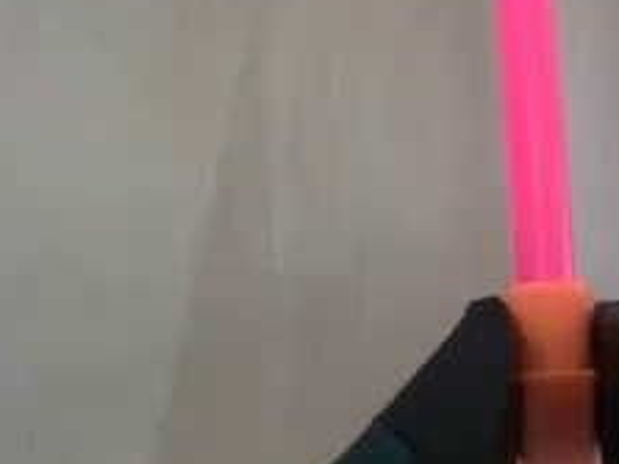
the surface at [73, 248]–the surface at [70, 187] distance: 1 cm
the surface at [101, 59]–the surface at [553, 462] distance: 9 cm
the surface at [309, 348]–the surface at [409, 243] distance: 2 cm
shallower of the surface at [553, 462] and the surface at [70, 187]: the surface at [553, 462]
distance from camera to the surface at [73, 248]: 14 cm
